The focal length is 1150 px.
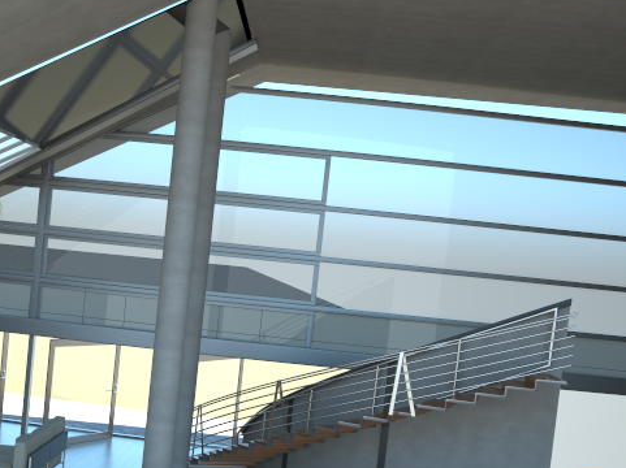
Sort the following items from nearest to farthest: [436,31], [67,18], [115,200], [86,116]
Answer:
[67,18]
[436,31]
[86,116]
[115,200]

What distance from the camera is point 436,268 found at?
68.1 ft

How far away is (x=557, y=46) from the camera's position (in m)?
16.9

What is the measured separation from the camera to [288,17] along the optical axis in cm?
1640

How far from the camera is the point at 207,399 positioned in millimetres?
20668

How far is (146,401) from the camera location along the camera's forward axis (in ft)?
91.6

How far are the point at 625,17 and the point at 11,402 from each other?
15.7 metres

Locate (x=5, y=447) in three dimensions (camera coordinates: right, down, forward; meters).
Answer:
(-4.82, 3.36, 17.62)

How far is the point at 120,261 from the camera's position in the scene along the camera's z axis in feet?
67.2

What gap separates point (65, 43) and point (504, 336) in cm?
677

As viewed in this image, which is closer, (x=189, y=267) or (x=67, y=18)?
(x=67, y=18)

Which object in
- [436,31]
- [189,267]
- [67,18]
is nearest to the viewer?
[67,18]

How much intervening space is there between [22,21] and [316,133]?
898 centimetres

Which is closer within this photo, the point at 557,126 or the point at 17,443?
the point at 17,443

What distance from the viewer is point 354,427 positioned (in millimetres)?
14700

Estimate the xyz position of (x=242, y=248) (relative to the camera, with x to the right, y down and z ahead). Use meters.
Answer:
(-1.24, 0.26, 20.43)

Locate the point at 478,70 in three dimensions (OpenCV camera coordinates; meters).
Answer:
(2.63, -2.61, 19.35)

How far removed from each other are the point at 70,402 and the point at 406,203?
703cm

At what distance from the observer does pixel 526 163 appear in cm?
2115

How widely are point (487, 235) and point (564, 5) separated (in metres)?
7.04

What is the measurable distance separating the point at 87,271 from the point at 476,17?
28.3 ft

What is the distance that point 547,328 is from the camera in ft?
50.7

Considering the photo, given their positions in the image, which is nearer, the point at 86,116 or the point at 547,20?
the point at 547,20
